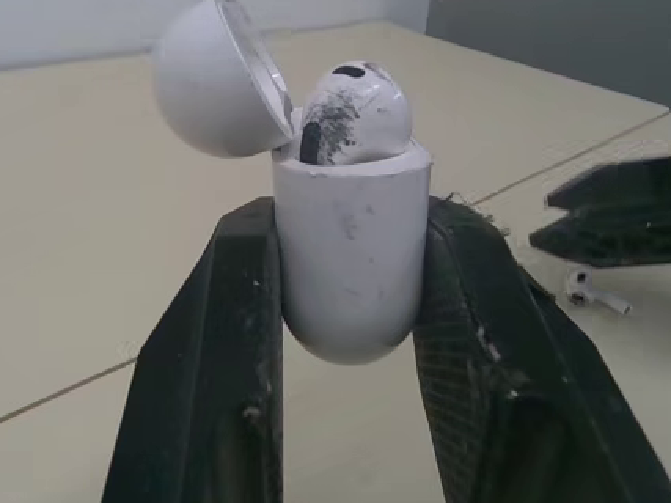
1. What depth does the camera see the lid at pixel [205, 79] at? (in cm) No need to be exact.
Close to 7 cm.
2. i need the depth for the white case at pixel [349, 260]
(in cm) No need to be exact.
Roughly 7 cm from the viewpoint.
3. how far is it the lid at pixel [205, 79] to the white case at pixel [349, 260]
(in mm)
About 27 mm.
